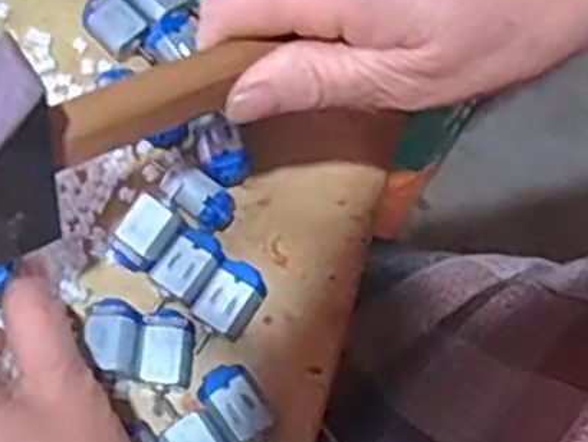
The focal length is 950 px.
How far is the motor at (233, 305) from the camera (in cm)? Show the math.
Edges: (253, 267), (208, 333)
Actual size ≈ 2.9 cm
Apparent size = sqrt((253 - 208)^2 + (333 - 267)^2) = 80 px
Distance from the camera = focal length * actual size / apparent size = 950 * 2.9 / 80 = 34.4 cm
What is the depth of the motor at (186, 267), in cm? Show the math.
Edges: (210, 235), (165, 295)
Actual size ≈ 2.8 cm
Apparent size = sqrt((210 - 165)^2 + (295 - 235)^2) = 75 px
Distance from the camera = focal length * actual size / apparent size = 950 * 2.8 / 75 = 35.5 cm
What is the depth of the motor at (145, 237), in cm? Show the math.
Edges: (165, 203), (122, 265)
Actual size ≈ 2.8 cm
Apparent size = sqrt((165 - 122)^2 + (265 - 203)^2) = 75 px
Distance from the camera = focal length * actual size / apparent size = 950 * 2.8 / 75 = 35.5 cm
